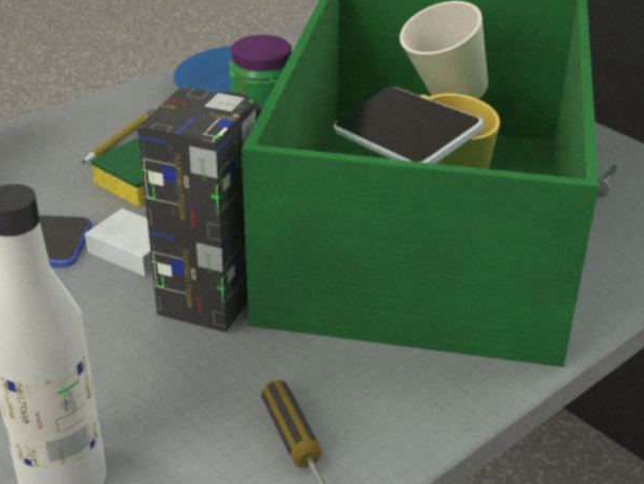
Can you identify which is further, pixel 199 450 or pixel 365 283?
pixel 365 283

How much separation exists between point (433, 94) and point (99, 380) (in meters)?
0.435

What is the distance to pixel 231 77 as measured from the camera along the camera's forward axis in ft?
3.481

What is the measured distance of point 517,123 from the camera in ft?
3.641

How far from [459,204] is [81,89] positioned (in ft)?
6.958

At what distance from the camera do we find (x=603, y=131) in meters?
1.138

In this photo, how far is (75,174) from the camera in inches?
41.31

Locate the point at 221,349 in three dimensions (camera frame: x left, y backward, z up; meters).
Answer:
(0.082, -0.827, -0.087)

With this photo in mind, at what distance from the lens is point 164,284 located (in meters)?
0.839

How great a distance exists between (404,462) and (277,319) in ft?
0.575

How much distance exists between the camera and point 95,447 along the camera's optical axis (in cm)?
68.6

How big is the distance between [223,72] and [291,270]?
1.637 ft

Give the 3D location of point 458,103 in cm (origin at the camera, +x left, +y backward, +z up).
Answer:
(-12.3, -91.2, 12.4)

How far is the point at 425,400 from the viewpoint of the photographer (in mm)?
781

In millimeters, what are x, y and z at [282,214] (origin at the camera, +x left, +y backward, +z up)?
(31, -781, 21)

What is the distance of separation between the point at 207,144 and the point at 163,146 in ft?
0.127

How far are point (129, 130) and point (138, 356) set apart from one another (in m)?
0.371

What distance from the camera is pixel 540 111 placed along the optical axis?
3.596 feet

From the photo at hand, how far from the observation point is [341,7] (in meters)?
1.073
